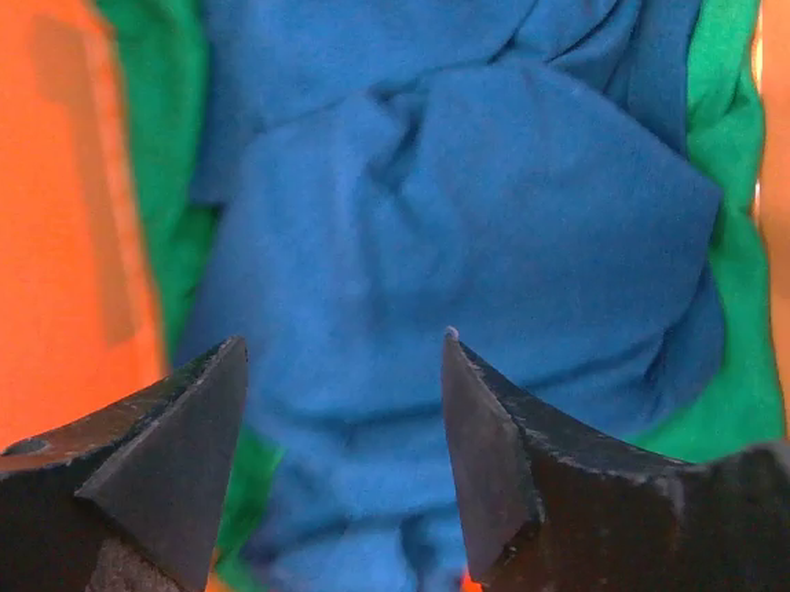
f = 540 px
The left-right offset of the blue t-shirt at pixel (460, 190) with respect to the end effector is 0.042 m to the right.
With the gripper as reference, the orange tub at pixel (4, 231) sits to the left.
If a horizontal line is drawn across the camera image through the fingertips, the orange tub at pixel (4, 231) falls above it.
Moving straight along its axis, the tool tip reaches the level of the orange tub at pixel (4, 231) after 0.028 m.
